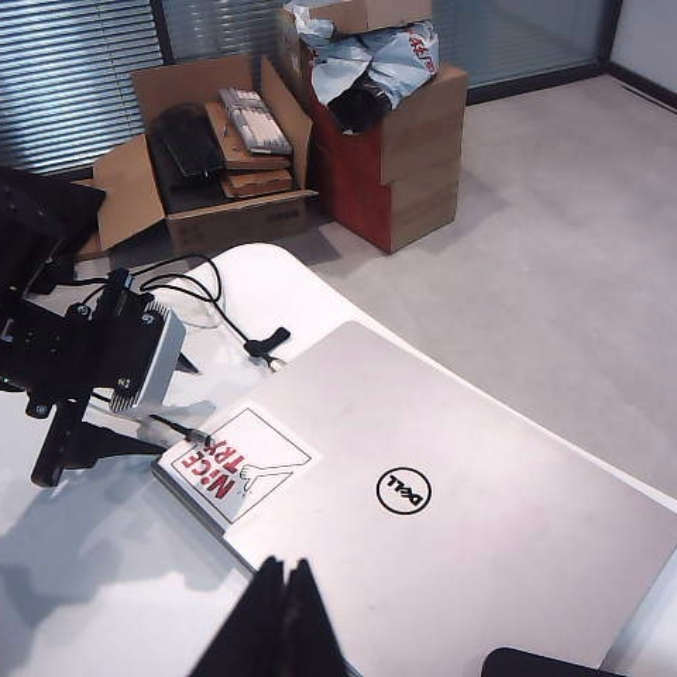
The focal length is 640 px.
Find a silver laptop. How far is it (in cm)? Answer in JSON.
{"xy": [459, 535], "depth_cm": 44.0}
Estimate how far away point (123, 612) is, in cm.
42.7
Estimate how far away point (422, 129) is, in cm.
166.2
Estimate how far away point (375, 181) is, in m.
1.70
